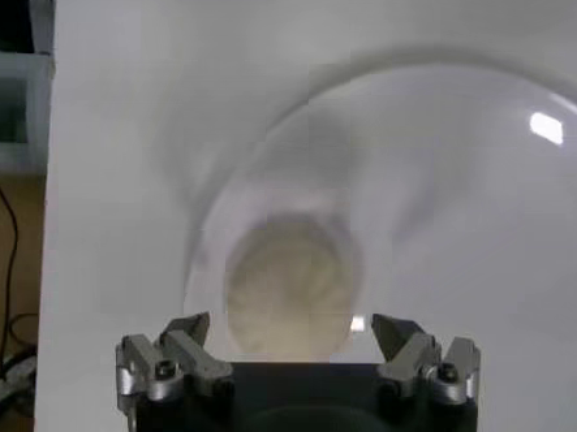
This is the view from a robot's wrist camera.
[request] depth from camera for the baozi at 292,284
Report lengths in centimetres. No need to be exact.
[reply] 24 cm
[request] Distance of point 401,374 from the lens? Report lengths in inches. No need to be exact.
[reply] 6 in
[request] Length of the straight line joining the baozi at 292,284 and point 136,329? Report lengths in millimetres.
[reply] 126 mm
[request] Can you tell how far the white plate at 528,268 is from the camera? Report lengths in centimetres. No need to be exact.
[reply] 29 cm
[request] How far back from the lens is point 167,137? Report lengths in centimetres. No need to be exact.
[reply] 29 cm
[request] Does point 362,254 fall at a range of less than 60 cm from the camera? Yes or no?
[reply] yes
